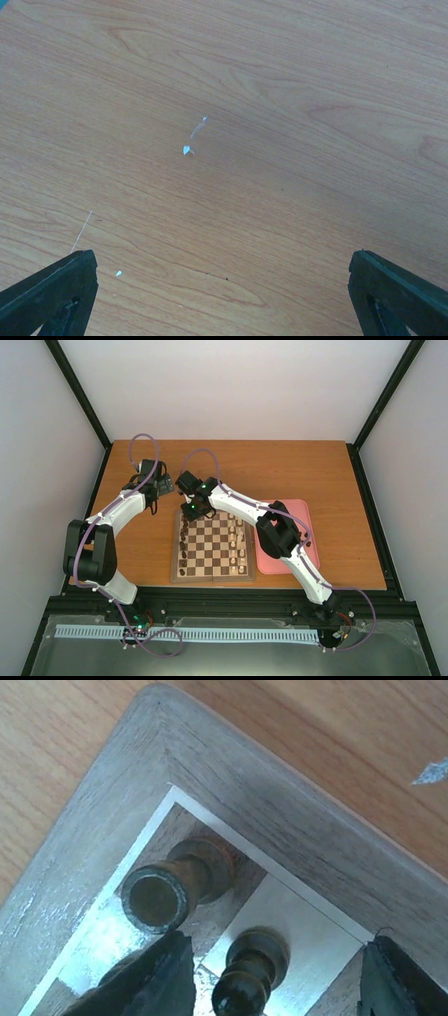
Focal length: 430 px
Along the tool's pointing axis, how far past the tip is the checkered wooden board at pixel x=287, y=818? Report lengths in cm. About 2.3 centimeters
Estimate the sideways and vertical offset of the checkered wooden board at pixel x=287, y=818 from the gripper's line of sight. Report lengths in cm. 0.1 centimeters right / 2.3 centimeters up
